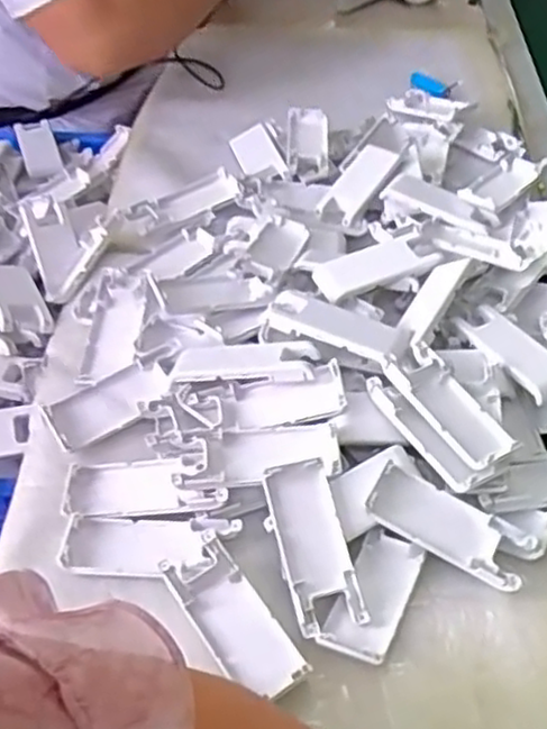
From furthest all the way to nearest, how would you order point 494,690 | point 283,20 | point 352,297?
point 283,20 → point 352,297 → point 494,690

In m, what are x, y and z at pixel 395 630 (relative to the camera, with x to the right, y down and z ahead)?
(0.070, 0.152, 0.440)

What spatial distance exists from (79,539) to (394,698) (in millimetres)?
221

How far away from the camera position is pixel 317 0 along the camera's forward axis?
1.093 metres

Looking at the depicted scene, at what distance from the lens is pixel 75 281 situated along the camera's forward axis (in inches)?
26.25

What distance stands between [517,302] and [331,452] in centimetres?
22.0

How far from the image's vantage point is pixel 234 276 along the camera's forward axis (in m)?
0.619

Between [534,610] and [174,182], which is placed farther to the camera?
[174,182]

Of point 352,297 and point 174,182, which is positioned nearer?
point 352,297

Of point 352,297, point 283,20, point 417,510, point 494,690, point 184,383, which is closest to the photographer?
point 494,690

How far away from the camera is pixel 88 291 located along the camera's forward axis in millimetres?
647

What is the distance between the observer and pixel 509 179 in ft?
2.336

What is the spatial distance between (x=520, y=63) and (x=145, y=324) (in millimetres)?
664

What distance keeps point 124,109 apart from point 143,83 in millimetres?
59

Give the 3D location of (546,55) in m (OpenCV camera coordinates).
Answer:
(0.464, -0.524, 1.340)

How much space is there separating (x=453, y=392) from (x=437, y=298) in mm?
103

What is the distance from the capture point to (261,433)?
513mm

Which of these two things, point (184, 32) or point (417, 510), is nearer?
point (417, 510)

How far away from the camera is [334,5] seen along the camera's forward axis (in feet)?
3.556

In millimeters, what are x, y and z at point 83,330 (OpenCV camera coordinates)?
(-145, -25, 621)

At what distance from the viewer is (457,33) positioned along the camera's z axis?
993mm

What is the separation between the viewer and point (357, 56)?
3.511 feet

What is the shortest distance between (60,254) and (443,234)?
1.096 feet
